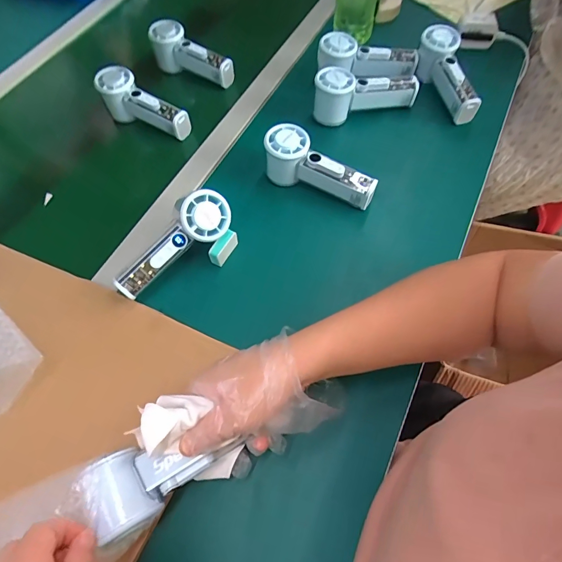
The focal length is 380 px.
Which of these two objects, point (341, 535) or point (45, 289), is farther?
point (45, 289)

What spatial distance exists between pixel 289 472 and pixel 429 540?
0.552 feet

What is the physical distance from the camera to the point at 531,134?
0.759 metres

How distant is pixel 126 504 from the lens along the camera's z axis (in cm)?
29.0

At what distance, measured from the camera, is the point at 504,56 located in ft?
2.090

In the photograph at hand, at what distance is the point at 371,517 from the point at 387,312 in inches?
7.12

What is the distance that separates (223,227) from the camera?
44.3cm

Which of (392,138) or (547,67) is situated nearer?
(392,138)

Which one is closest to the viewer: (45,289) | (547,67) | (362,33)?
(45,289)

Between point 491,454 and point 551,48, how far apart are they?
803 mm

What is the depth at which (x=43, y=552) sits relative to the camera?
0.242 m

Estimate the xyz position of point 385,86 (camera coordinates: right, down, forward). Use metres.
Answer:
(0.151, -0.277, 0.550)

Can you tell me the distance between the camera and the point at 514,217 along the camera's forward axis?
109.8 centimetres

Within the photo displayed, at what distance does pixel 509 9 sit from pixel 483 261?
0.604 m

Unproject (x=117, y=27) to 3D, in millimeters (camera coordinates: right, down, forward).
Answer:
(-366, -570, 878)

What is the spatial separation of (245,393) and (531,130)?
0.802m

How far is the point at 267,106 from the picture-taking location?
0.562m

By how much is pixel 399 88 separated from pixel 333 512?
550mm

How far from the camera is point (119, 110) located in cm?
59.6

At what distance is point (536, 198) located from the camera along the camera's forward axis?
33.09 inches

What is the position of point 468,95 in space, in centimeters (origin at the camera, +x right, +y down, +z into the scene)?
(26.3, -26.0, 53.6)

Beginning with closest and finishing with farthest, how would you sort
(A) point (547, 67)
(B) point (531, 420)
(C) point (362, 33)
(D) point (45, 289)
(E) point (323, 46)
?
(B) point (531, 420), (D) point (45, 289), (E) point (323, 46), (C) point (362, 33), (A) point (547, 67)
